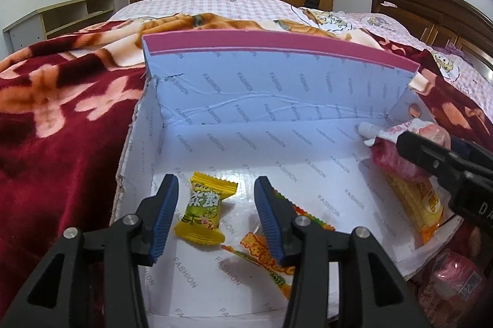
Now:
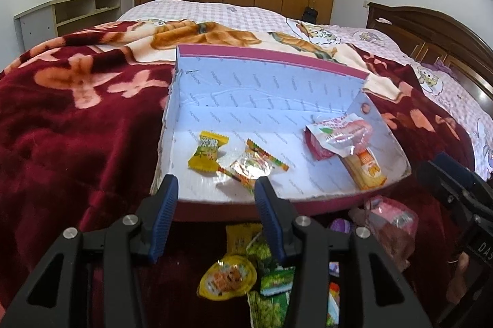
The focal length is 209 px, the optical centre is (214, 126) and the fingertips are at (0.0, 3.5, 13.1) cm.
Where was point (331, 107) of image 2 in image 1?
[372, 111]
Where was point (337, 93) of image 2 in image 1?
[382, 93]
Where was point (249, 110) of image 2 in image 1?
[266, 126]
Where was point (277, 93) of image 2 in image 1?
[305, 98]
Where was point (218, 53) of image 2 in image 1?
[211, 43]
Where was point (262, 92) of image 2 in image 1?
[284, 99]
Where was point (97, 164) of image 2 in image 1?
[47, 229]
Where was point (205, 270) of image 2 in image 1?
out of view
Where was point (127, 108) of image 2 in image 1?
[88, 137]
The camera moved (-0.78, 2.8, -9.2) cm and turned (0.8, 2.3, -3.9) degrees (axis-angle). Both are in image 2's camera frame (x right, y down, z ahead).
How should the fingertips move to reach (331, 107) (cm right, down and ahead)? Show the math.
Same point in image 1: (372, 111)
Lens distortion: too large to triangulate
Depth ≈ 29.3 cm
Right of the camera ≈ 18.7 cm
Down from the camera ≈ -3.1 cm
Offset = (right, down, depth) - fingertips = (18.7, -3.1, 29.3) - (0.0, 3.5, 13.1) = (18.7, -6.6, 16.2) cm
Would the fingertips close on that exact spot? no
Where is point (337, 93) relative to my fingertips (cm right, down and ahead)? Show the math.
Same point in image 1: (382, 93)
Lens distortion: too large to triangulate
Depth ≈ 27.1 cm
Right of the camera ≈ 18.6 cm
Down from the camera ≈ -5.0 cm
Offset = (right, down, depth) - fingertips = (18.6, -5.0, 27.1) - (0.0, 3.5, 13.1) = (18.6, -8.5, 14.0) cm
Would the fingertips close on that exact spot? no
